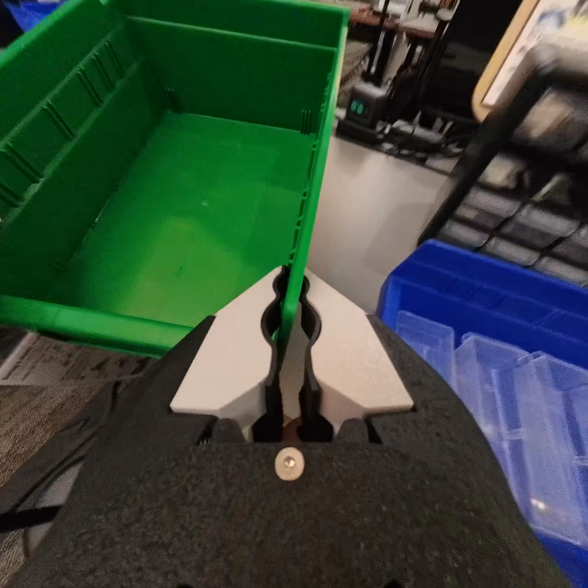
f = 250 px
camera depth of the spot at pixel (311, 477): 0.048 m
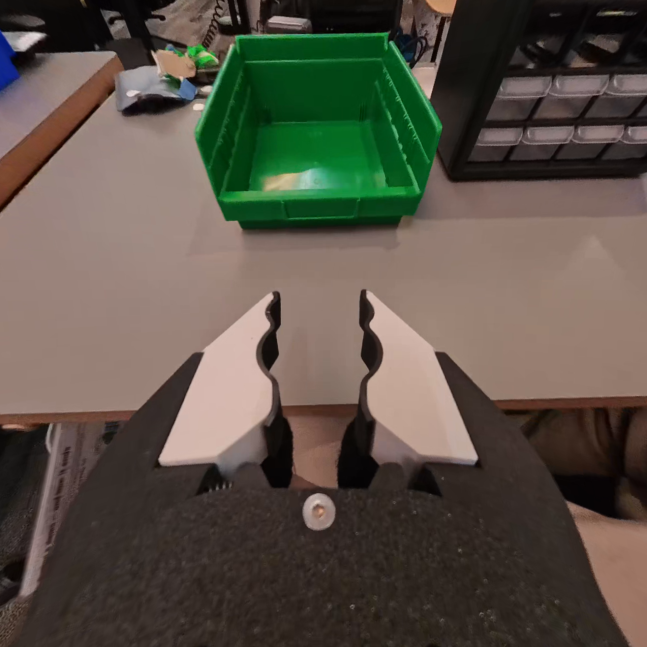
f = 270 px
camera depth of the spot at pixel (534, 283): 0.272 m
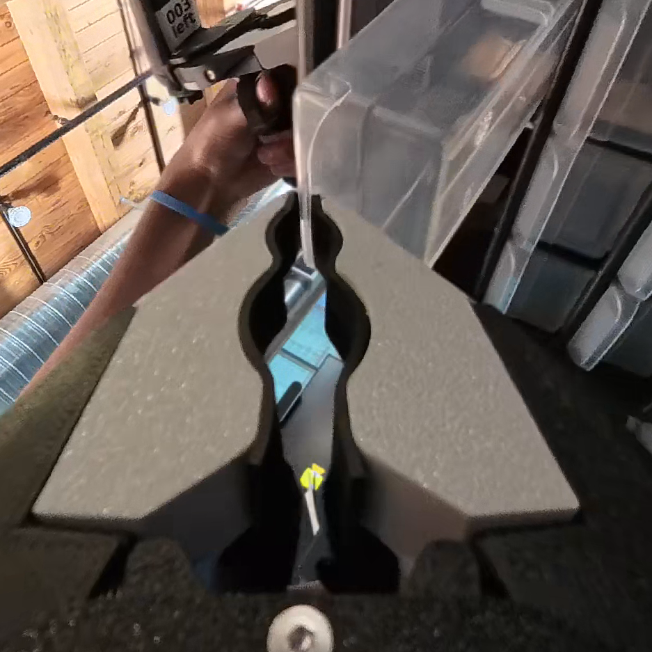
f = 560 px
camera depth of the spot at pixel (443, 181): 0.127 m
